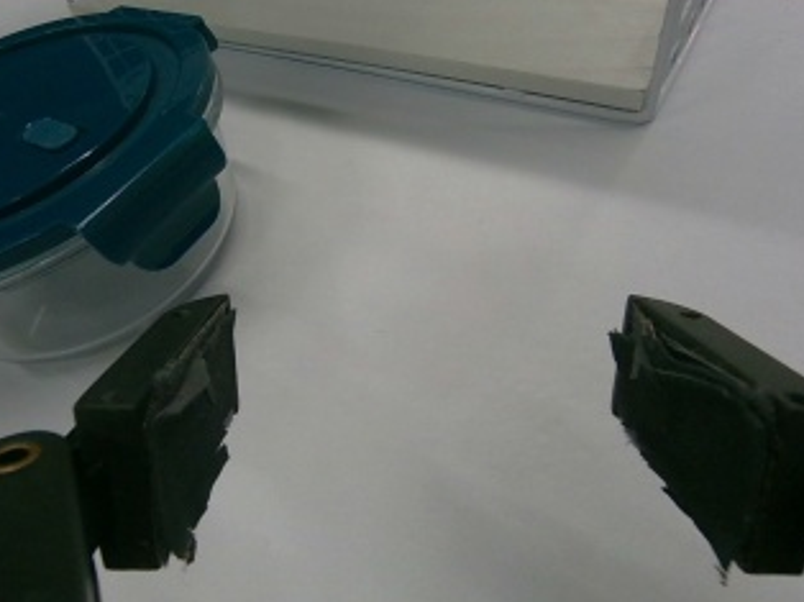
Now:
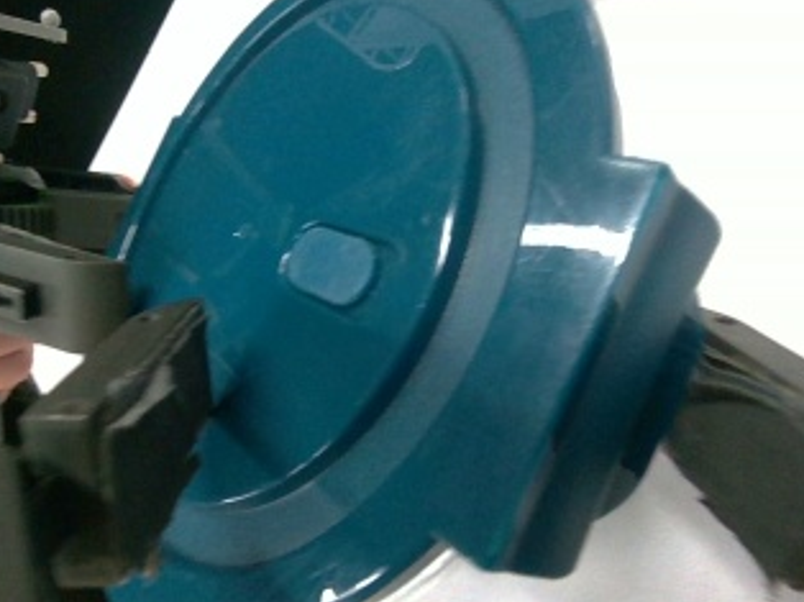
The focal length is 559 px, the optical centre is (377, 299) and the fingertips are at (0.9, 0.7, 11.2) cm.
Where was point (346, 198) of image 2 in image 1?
[70, 110]
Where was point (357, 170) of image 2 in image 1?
[76, 100]
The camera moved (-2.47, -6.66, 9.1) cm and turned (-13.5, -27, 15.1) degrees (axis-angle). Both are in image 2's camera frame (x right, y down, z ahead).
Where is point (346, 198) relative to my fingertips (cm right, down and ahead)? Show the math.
Match in image 1: (70, 110)
Lens distortion: small
With the camera's turn undone = (70, 110) rotated by (13.5, 27, -15.1) degrees = (294, 42)
Parallax in y = 42 - 198 = -156 px
Pixels from centre = 42 - 299 = -257 px
Depth = (focal length × move down - pixels from centre × move ahead) / parallax = (559 × (-6.66) - (-257) × 9.1) / (-156) = (-3722.94 - (-2338.7)) / (-156) = -1384.24 / (-156) = 8.9 cm
Right of the camera = (x - centre x) × depth / focal length = (346 - 377) × 8.9 / 559 = -0.5 cm
Down from the camera = (y - centre y) × depth / focal length = (198 - 299) × 8.9 / 559 = -1.6 cm
From the fingertips = (right, down, depth) - fingertips = (-0.5, -1.6, 8.9) - (0.9, 0.7, 11.2) = (-1.4, -2.3, -2.3) cm
Between the fingers? no
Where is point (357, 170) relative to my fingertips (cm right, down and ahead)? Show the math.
Match in image 1: (76, 100)
Lens distortion: small
With the camera's turn undone = (76, 100) rotated by (13.5, 27, -15.1) degrees = (295, 30)
Parallax in y = 30 - 170 = -140 px
Pixels from centre = 30 - 299 = -269 px
Depth = (focal length × move down - pixels from centre × move ahead) / parallax = (559 × (-6.66) - (-269) × 9.1) / (-140) = (-3722.94 - (-2447.9)) / (-140) = -1275.04 / (-140) = 9.1 cm
Right of the camera = (x - centre x) × depth / focal length = (357 - 377) × 9.1 / 559 = -0.3 cm
Down from the camera = (y - centre y) × depth / focal length = (170 - 299) × 9.1 / 559 = -2.1 cm
From the fingertips = (right, down, depth) - fingertips = (-0.3, -2.1, 9.1) - (0.9, 0.7, 11.2) = (-1.2, -2.8, -2.1) cm
Between the fingers? no
